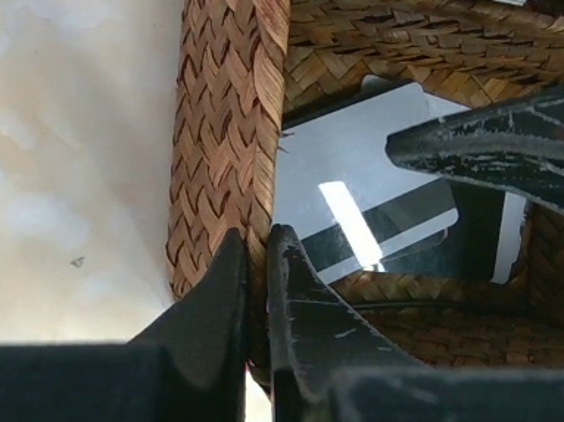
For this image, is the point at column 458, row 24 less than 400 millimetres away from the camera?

Yes

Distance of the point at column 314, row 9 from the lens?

Looks like 5.9 inches.

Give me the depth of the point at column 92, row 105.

Close to 7.5 inches.

